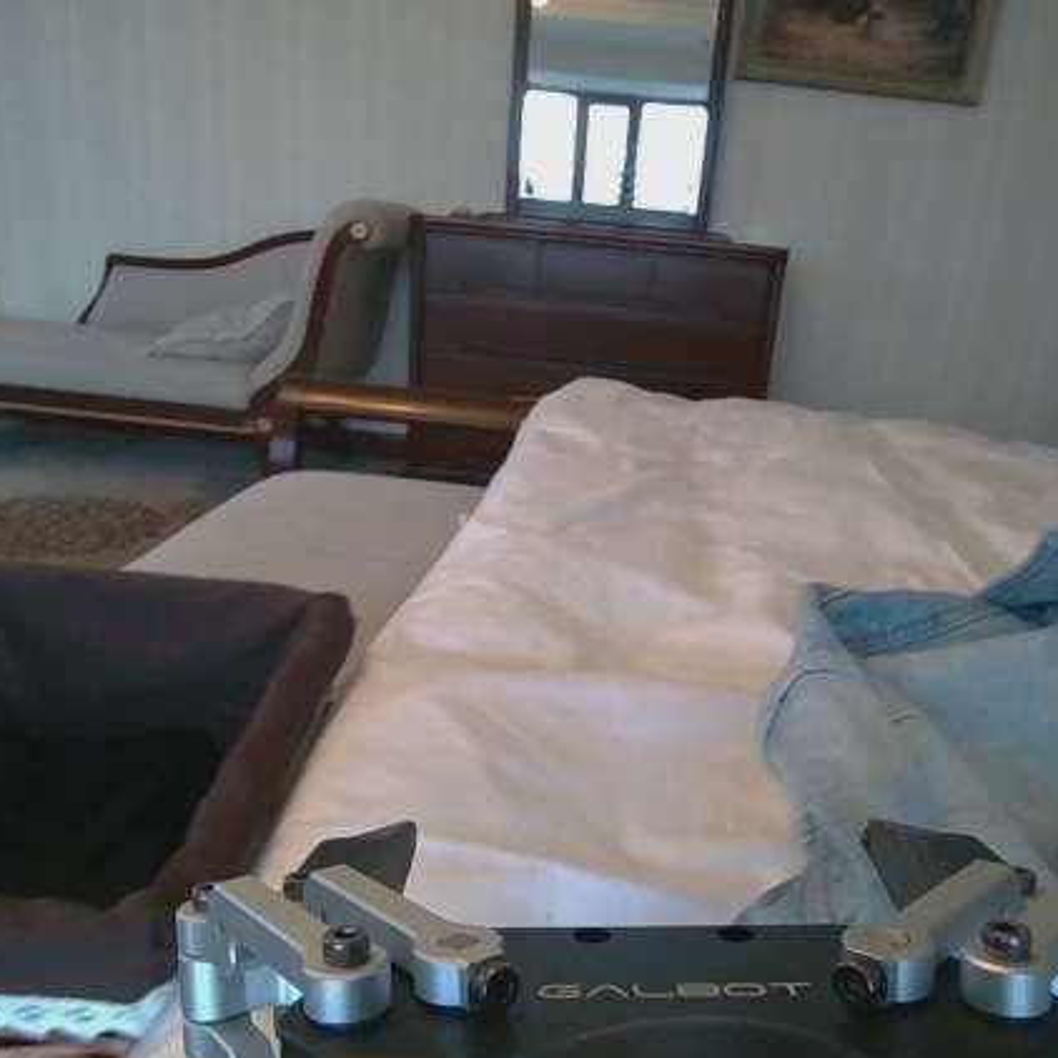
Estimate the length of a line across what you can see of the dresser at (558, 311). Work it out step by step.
Physical size ≈ 114.7 cm
Endpoints: (414, 298), (776, 331)
Apparent size = √((776 − 414)² + (331 − 298)²) = 364 px
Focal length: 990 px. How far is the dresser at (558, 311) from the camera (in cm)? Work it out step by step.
Distance from the camera = focal length × physical size / apparent size = 990 × 114.7 / 364 = 312.0 cm
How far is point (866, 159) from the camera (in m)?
3.389
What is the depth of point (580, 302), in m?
3.112
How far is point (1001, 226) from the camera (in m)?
3.451
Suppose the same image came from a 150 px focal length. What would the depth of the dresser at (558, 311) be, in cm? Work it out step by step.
Distance from the camera = focal length × physical size / apparent size = 150 × 114.7 / 364 = 47.3 cm
